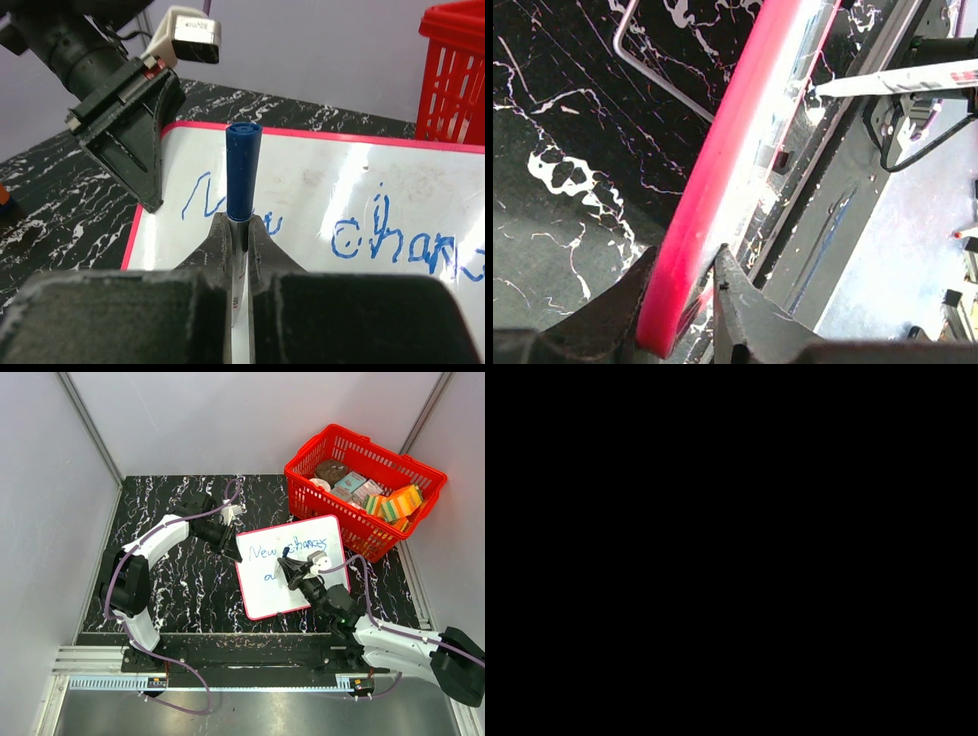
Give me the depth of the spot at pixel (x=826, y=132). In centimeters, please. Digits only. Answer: 45.2
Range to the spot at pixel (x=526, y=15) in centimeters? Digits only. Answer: 21.6
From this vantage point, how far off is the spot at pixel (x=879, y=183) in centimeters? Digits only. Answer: 53.0
